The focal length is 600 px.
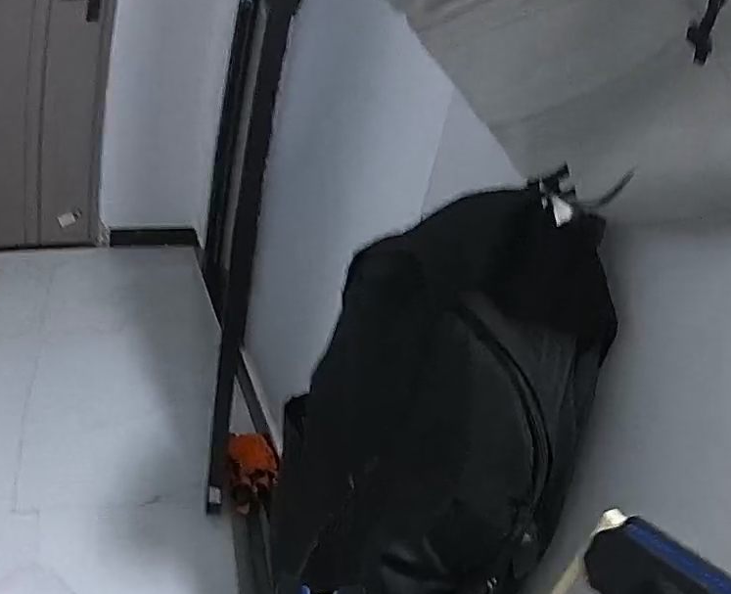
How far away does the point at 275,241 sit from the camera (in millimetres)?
1270

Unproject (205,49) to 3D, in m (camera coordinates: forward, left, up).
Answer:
(2.022, 0.546, 0.932)

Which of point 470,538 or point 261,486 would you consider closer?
point 470,538

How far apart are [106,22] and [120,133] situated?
434mm

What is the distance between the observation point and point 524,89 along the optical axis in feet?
0.859

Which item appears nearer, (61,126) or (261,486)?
(261,486)

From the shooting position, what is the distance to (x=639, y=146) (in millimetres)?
272

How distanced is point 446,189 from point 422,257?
0.263 metres

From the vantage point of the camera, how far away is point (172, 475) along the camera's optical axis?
112.7 cm

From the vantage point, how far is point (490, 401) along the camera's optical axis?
13.73 inches

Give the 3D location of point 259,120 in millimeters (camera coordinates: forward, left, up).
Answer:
(775, 133, 240)

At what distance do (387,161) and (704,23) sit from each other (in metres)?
0.636

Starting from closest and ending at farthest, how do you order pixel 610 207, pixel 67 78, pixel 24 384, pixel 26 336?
pixel 610 207
pixel 24 384
pixel 26 336
pixel 67 78

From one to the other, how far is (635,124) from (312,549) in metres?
0.421

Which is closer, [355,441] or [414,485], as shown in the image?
[414,485]

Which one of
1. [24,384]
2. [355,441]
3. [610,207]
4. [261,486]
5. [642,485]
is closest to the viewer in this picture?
[610,207]

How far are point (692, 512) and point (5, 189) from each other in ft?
7.600

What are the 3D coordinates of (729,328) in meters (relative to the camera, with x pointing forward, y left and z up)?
(0.324, -0.223, -0.005)

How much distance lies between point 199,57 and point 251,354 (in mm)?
1236

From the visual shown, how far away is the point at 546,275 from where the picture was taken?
38.6 cm

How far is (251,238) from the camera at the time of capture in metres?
0.847

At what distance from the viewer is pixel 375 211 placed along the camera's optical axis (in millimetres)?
839

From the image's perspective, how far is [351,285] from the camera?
480 mm
